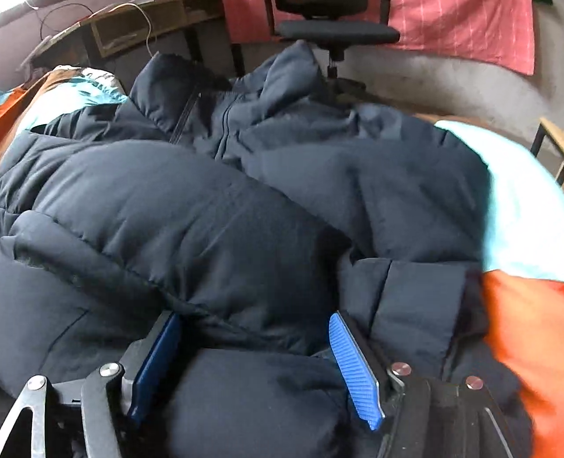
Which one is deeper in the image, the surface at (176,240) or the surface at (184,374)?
The surface at (176,240)
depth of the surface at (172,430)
Around 6.4 cm
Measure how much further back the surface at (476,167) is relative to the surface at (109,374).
Around 12.1 cm
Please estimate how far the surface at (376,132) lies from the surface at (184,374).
Around 21.9 cm
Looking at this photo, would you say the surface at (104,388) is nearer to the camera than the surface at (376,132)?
Yep
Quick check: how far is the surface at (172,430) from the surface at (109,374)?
Around 2.7 cm
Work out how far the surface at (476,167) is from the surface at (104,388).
Around 26.7 cm
